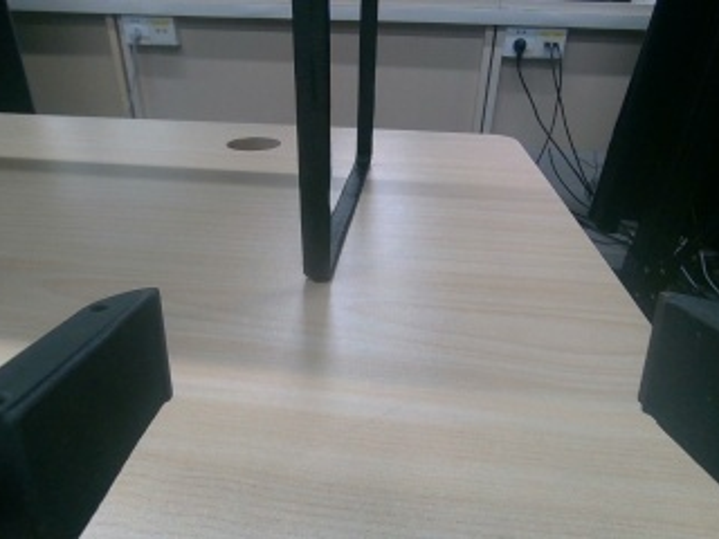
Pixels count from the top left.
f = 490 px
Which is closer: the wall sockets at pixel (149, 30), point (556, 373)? Point (556, 373)
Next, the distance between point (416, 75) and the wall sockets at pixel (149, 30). 0.89m
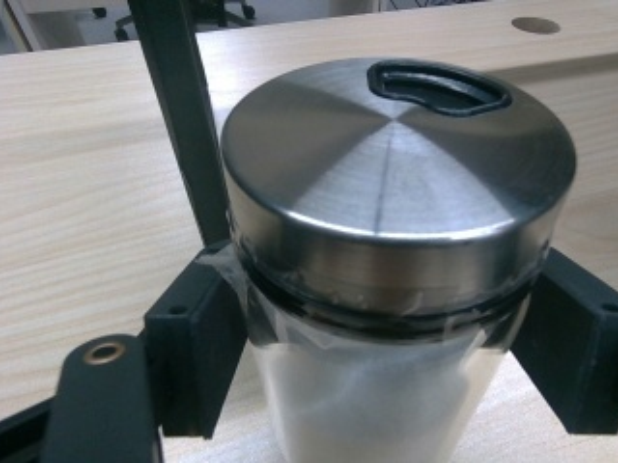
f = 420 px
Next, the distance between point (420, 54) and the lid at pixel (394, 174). 0.43m
